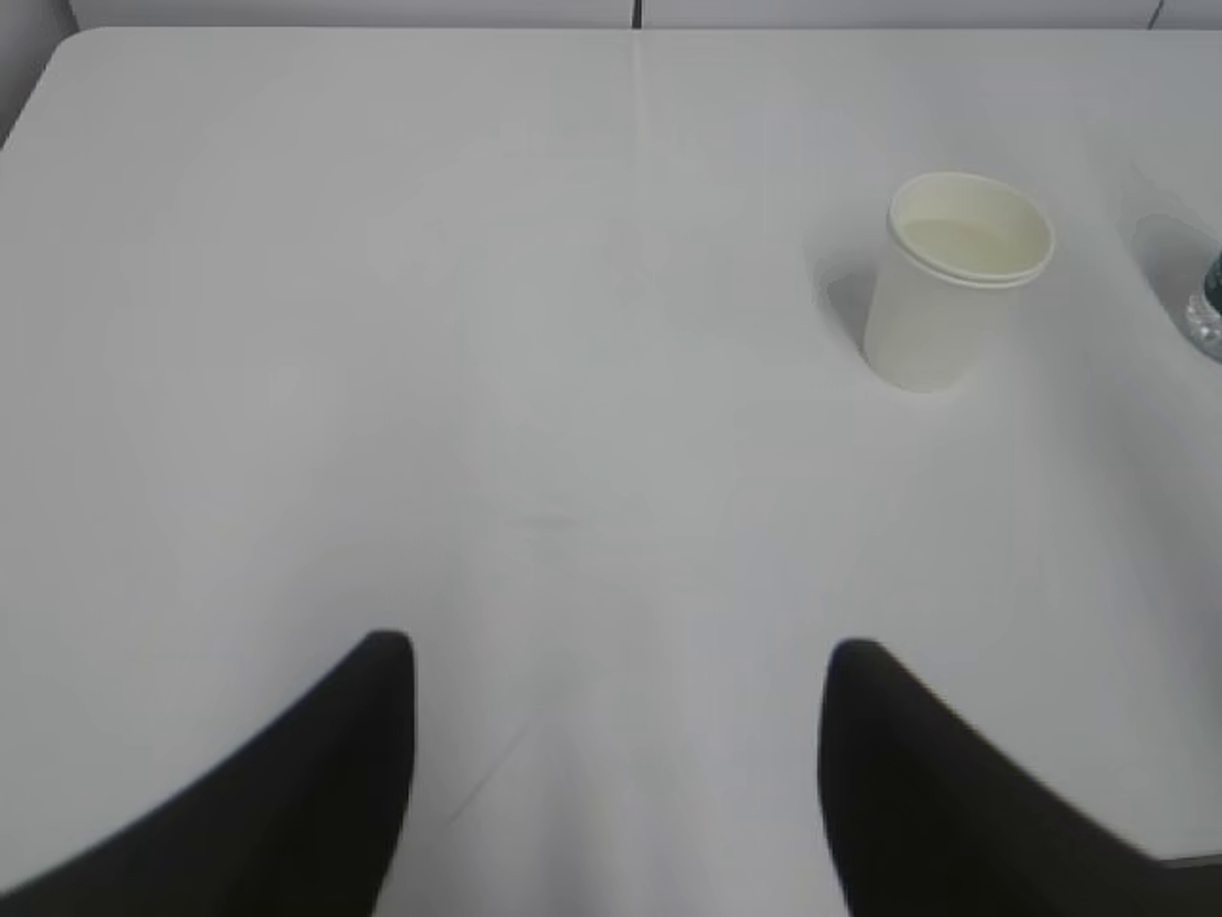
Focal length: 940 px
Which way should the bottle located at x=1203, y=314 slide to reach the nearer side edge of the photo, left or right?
right
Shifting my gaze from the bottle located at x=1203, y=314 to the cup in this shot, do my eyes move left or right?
left
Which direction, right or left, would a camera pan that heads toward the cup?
right
